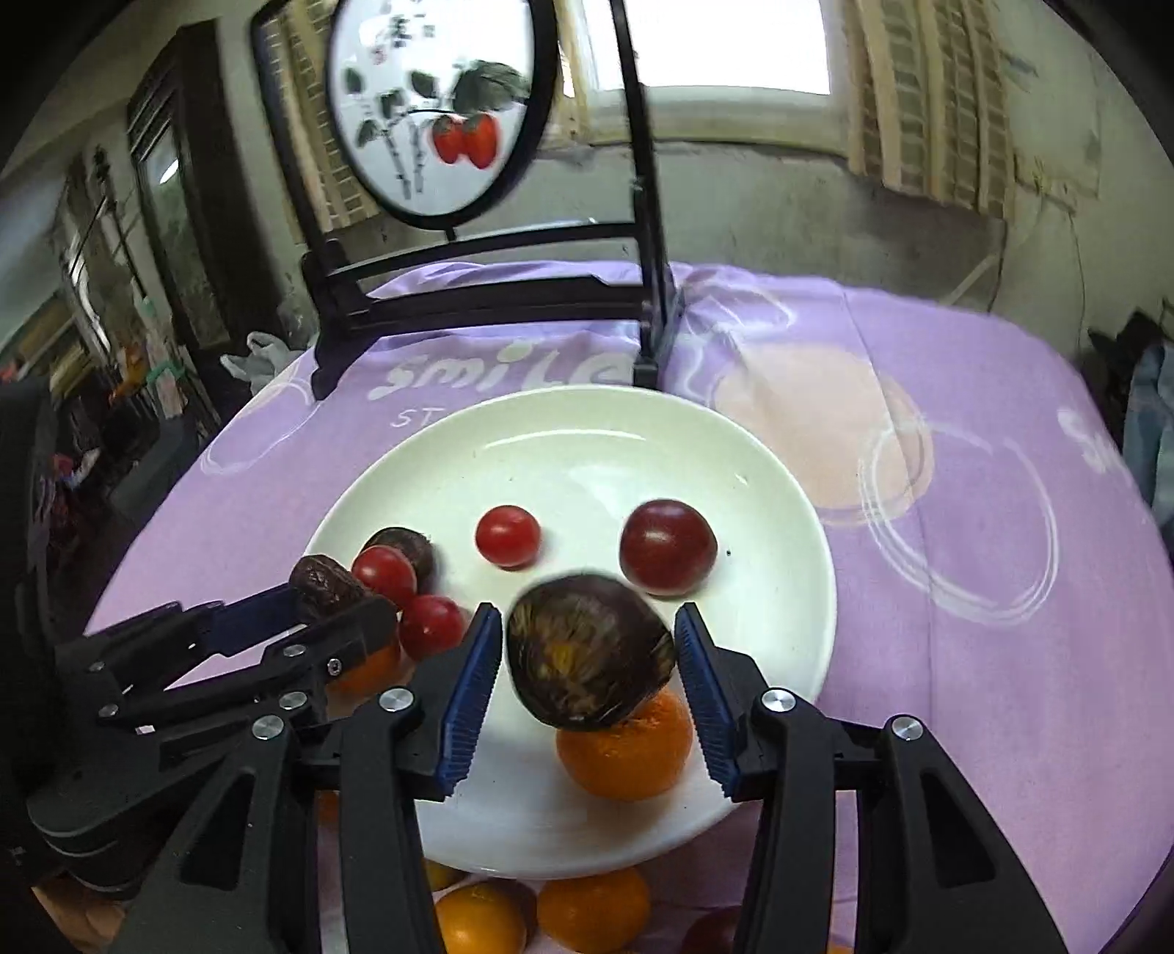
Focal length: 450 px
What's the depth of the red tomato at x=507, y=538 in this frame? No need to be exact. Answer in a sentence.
Along the camera's viewing axis, the red tomato at x=507, y=538 is 21 centimetres out.
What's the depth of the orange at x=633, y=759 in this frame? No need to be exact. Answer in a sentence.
Along the camera's viewing axis, the orange at x=633, y=759 is 12 centimetres out.
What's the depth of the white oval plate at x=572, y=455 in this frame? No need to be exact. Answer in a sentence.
Along the camera's viewing axis, the white oval plate at x=572, y=455 is 26 centimetres out.
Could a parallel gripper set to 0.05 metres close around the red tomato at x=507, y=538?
Yep.
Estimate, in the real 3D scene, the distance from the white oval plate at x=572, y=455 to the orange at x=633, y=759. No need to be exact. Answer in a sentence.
Measured point to point, the white oval plate at x=572, y=455 and the orange at x=633, y=759 are 18 centimetres apart.
